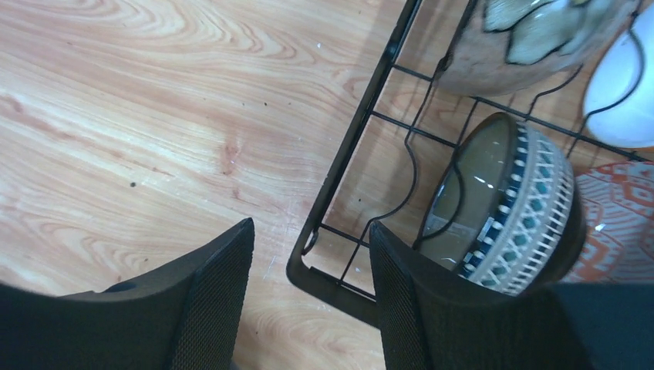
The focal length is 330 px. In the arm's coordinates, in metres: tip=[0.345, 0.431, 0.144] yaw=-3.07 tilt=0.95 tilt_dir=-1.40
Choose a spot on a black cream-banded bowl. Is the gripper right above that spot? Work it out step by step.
Black cream-banded bowl: at (503, 234)
Where the gripper would land: (338, 219)
Error right in the image ≈ 0.082 m
Error up in the image ≈ -0.003 m
Image right, in the arm's axes = (cos(yaw), sin(yaw)) = (cos(-3.07), sin(-3.07)) = (-0.997, -0.072)
Image up, in the arm's axes = (-sin(yaw), cos(yaw)) = (0.072, -0.997)
Move = error right * image right + error up * image up = 0.082 * (-0.997, -0.072) + (-0.003) * (0.072, -0.997) = (-0.082, -0.003) m
Target = tip + move = (0.345, 0.431) + (-0.082, -0.003) = (0.263, 0.428) m
Length of the move = sqrt((-0.082)^2 + (-0.003)^2) = 0.082 m
Lined up (within 0.02 m)? 0.082 >= 0.02, so no
